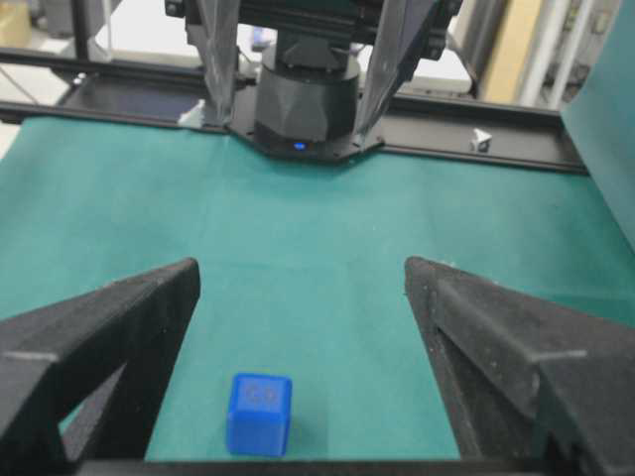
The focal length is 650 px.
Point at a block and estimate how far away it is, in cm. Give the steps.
Position in the image: (259, 412)
Edges: (227, 413), (290, 417)
Apparent span = √((290 - 227)² + (417 - 413)²) = 63 px
Real span ≈ 3.7 cm
Distance from the camera = focal length · real span / apparent span = 650 · 3.7 / 63 = 38.2 cm
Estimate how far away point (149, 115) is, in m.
0.716
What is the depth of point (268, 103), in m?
0.685
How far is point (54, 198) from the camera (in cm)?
57.3
